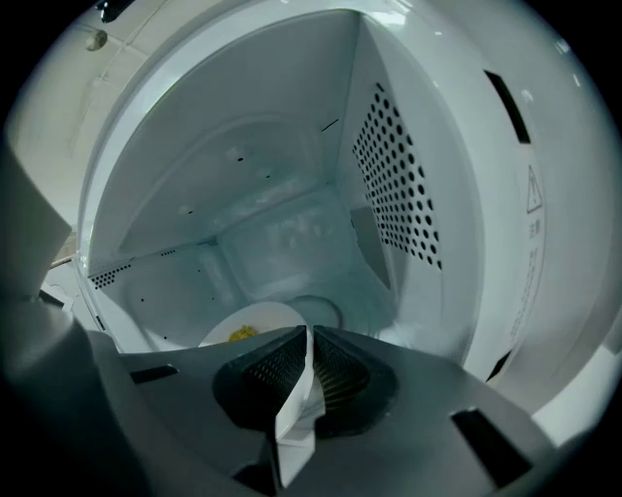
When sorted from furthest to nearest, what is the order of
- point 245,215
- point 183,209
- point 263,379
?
point 245,215
point 183,209
point 263,379

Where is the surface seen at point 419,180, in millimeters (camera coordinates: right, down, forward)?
(33, -22, 36)

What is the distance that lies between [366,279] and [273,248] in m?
0.197

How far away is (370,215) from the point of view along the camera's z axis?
10.3 centimetres

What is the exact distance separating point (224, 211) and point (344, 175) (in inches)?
7.40

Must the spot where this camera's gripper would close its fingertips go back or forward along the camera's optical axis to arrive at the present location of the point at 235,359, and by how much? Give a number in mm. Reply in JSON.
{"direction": "back", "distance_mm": 51}

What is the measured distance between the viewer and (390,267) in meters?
0.094

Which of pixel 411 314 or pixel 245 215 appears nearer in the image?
pixel 411 314

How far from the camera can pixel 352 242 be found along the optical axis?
0.869ft

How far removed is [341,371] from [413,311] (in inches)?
2.13

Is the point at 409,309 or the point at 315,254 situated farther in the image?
the point at 315,254

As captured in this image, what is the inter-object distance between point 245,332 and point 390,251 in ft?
0.523

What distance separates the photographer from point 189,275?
0.760 feet

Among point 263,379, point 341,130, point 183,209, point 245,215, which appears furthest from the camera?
point 245,215

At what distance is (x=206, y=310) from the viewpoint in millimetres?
243

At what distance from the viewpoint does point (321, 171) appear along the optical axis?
178 mm

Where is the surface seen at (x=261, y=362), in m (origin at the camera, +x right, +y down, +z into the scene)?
(-0.024, 0.054, 0.060)

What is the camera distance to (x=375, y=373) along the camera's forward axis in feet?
0.161

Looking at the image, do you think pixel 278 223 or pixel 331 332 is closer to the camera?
pixel 331 332

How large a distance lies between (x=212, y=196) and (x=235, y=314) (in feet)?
0.475

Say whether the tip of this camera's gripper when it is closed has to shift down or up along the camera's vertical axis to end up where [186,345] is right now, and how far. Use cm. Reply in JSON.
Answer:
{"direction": "down", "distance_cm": 9.7}

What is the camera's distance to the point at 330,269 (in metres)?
0.301

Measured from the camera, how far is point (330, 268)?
0.301 m

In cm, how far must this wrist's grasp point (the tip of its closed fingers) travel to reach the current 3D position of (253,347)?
4.5

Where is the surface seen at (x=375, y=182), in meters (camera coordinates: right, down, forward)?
(0.035, -0.038, 0.071)

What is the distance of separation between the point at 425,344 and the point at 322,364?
0.228 ft

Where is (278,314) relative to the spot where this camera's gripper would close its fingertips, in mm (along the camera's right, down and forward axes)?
(-26, 12, 35)
